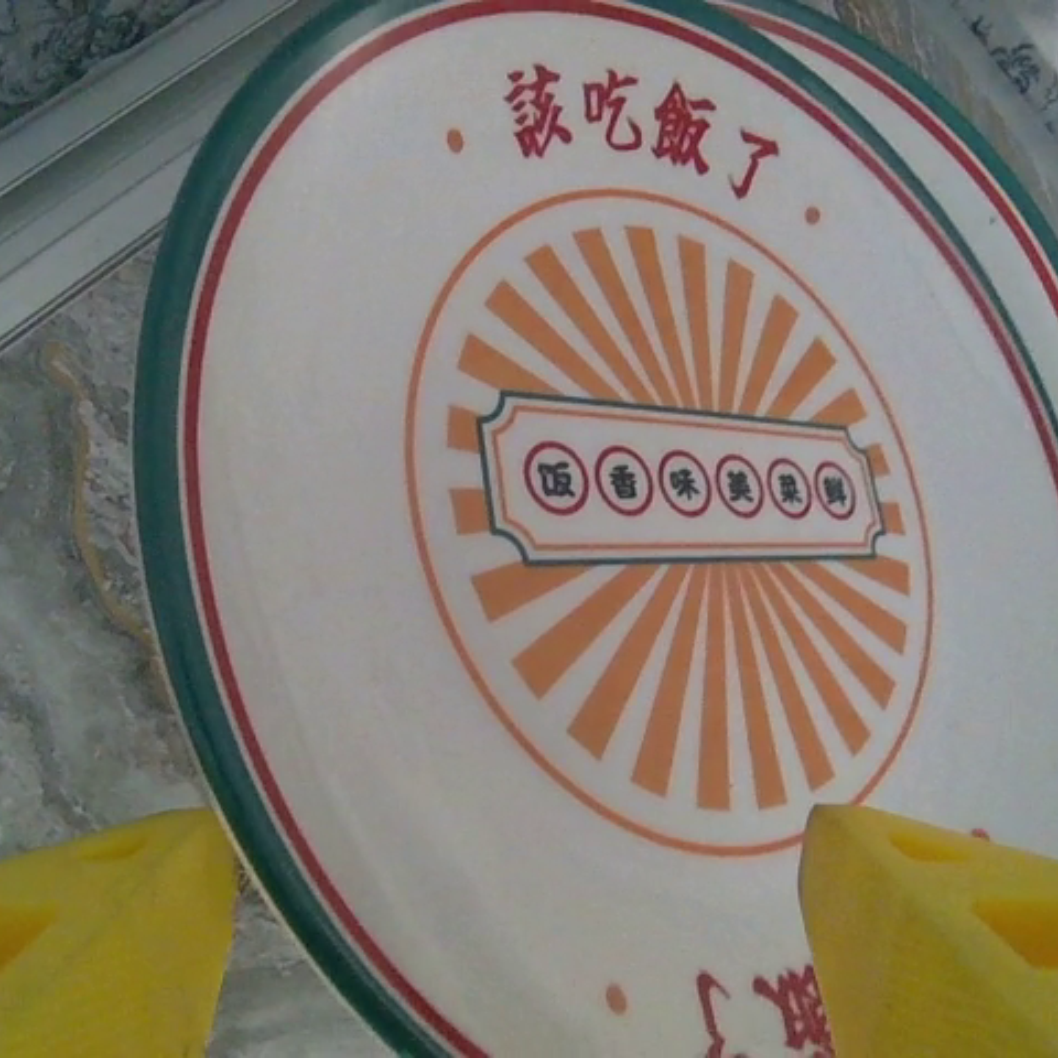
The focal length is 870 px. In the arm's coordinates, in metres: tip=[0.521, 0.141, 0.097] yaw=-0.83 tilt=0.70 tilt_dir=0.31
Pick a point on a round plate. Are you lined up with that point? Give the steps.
Round plate: pixel (1003, 225)
Where the gripper would land if lowered vertically: (386, 785)
Error right in the picture ≈ 0.126 m
Error up in the picture ≈ 0.117 m
Picture right, in the arm's axes = (cos(yaw), sin(yaw)) = (cos(-0.83), sin(-0.83)) = (0.675, -0.738)
Picture up, in the arm's axes = (-sin(yaw), cos(yaw)) = (0.738, 0.675)
Move = error right × picture right + error up × picture up = 0.126 × (0.675, -0.738) + 0.117 × (0.738, 0.675) = (0.171, -0.014) m
Target = tip + move = (0.521, 0.141) + (0.171, -0.014) = (0.692, 0.127) m
Distance to move = √(0.171² + (-0.014)²) = 0.172 m
Lined up (within 0.02 m)? 0.172 ≥ 0.02, so no
